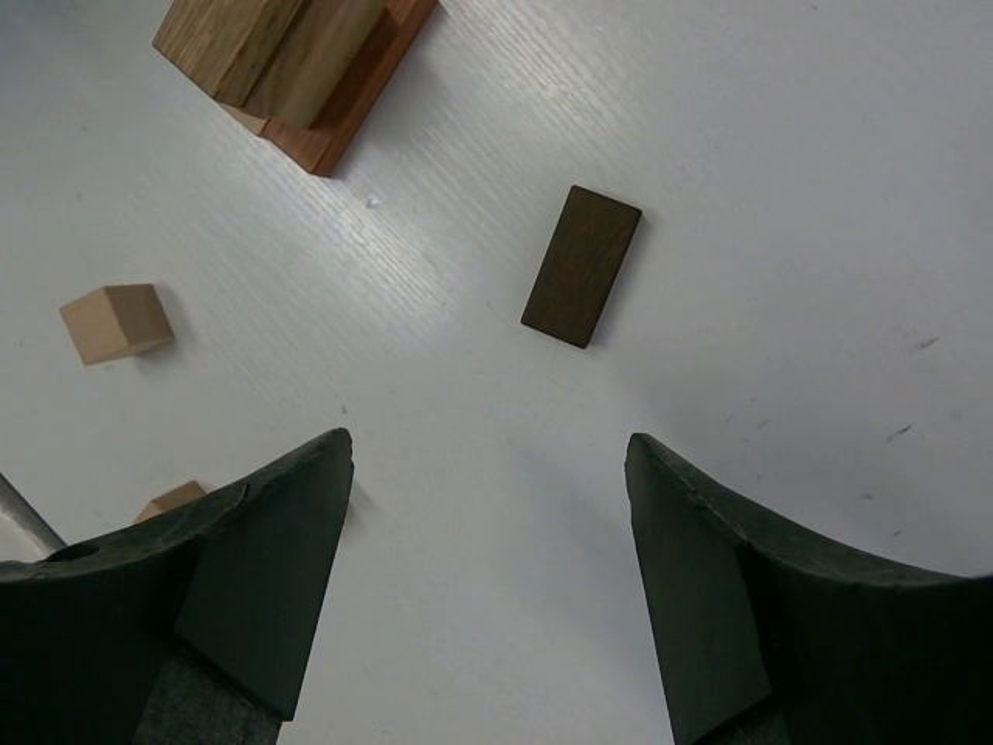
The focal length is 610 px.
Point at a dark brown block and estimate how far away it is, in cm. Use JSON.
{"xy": [582, 266], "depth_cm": 24.4}
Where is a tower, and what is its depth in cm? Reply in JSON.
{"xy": [295, 62], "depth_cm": 21.9}
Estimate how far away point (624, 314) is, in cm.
25.8
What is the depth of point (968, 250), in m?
0.23
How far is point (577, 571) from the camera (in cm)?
28.5
